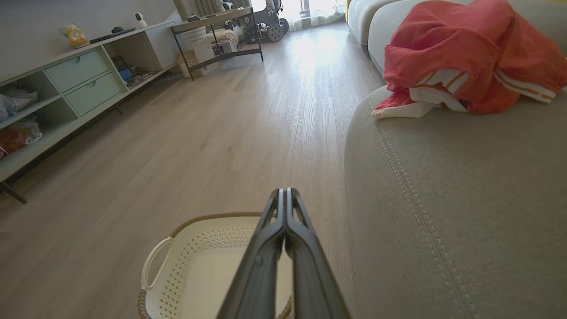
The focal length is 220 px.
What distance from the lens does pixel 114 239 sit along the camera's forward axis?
73.8 cm

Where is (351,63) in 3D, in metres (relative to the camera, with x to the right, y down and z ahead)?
(0.523, -0.719, 1.649)

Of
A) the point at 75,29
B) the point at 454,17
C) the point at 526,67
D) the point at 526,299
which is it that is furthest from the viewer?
the point at 75,29

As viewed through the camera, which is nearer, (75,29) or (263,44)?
(75,29)

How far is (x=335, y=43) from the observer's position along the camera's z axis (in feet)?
7.354

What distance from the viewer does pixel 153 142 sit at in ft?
4.163

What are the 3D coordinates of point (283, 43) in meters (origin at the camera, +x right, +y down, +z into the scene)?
(0.018, -1.458, 2.765)

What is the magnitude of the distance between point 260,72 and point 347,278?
5.990ft

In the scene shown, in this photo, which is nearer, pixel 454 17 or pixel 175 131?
pixel 454 17

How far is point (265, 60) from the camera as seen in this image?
2.297 metres

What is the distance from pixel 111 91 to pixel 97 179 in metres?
0.797

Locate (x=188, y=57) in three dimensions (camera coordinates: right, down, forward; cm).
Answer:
(-91.2, -99.1, 213.8)

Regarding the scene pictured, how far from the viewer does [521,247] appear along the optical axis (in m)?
0.159

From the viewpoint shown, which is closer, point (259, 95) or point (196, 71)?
point (259, 95)

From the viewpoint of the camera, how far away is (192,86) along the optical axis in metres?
2.052

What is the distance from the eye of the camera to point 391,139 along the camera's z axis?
0.305 meters

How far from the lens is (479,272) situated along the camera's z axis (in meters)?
0.163

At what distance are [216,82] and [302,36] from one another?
1.547 m

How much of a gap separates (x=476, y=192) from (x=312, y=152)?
69.5 centimetres

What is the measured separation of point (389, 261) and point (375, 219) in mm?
55

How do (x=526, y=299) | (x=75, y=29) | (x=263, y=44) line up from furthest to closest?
1. (x=263, y=44)
2. (x=75, y=29)
3. (x=526, y=299)

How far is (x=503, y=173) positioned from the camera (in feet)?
0.661

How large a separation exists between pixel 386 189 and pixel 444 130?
102 millimetres
